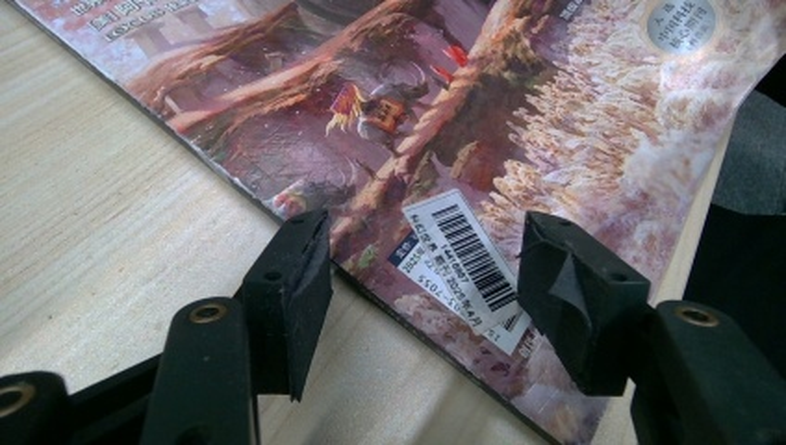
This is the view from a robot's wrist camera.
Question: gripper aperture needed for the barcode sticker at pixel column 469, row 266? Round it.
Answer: 0.02m

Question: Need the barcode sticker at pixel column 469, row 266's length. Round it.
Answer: 0.04m

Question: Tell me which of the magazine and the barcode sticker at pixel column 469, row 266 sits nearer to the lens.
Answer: the barcode sticker

